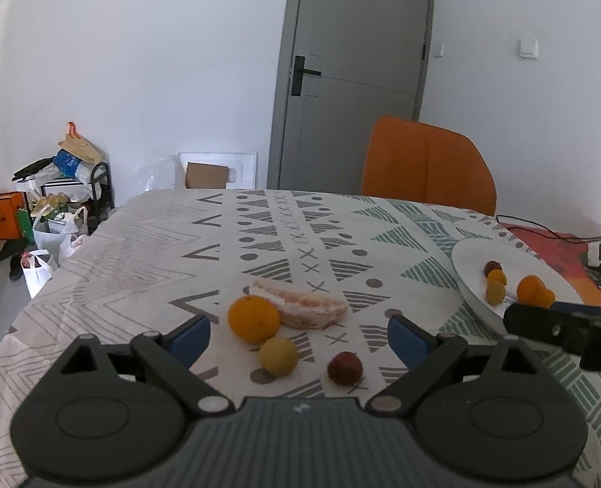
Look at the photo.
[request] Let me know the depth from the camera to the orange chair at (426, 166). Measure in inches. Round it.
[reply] 31 inches
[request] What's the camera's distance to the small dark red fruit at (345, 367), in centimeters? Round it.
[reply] 18 centimeters
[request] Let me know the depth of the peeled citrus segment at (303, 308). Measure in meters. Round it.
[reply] 0.23 meters
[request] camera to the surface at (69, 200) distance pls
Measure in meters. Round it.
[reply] 1.35 meters
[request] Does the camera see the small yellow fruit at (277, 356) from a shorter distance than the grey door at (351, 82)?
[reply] Yes
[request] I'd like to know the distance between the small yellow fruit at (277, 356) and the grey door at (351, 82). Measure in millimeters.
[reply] 1646 millimeters
